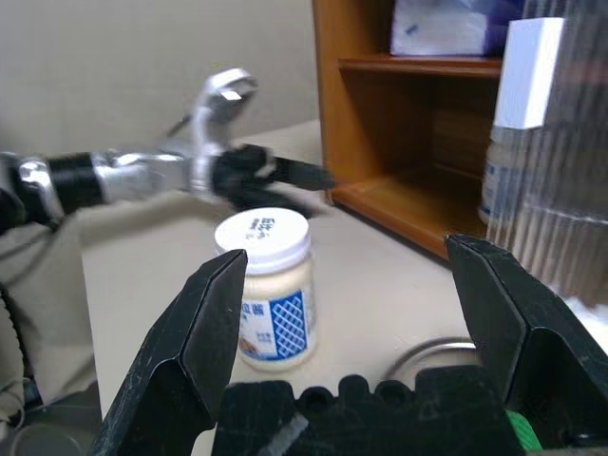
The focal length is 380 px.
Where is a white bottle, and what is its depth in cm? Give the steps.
Position in the image: (277, 336)
Opposite edges: (257, 209), (284, 369)
Span in pixels = sqrt((284 - 257)^2 + (369 - 209)^2) = 162 px
Physical span ≈ 9.5 cm
Distance = focal length * physical span / span in pixels = 380 * 9.5 / 162 = 22.3 cm
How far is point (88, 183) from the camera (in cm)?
34.0
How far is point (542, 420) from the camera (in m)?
0.068
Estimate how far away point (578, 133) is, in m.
0.195
